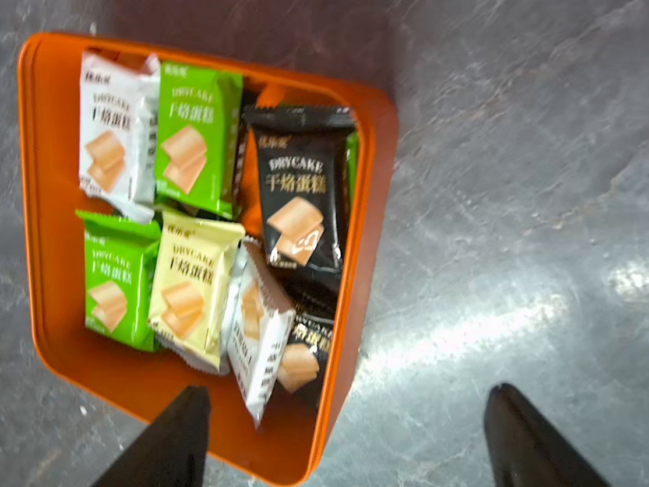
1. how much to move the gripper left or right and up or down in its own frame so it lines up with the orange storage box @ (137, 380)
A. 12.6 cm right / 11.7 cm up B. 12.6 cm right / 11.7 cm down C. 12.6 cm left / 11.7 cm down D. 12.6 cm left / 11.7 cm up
C
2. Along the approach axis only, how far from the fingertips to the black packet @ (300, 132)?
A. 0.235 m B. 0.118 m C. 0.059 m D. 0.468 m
B
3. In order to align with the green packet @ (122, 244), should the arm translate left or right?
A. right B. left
B
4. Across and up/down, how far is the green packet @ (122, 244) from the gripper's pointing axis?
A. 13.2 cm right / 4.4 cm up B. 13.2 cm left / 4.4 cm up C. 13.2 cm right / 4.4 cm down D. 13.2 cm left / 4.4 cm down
D
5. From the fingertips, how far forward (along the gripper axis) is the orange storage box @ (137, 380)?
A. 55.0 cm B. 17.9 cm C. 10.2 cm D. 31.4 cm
C
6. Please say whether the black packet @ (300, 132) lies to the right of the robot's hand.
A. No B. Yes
A
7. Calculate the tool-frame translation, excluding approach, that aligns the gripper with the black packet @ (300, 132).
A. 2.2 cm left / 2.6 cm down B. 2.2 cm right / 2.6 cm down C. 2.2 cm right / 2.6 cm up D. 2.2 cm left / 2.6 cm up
D
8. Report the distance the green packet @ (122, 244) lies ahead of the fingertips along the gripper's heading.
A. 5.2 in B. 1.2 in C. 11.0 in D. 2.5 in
A
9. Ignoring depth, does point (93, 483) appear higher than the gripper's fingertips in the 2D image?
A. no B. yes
A
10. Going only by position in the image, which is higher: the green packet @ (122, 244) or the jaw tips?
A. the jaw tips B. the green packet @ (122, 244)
B
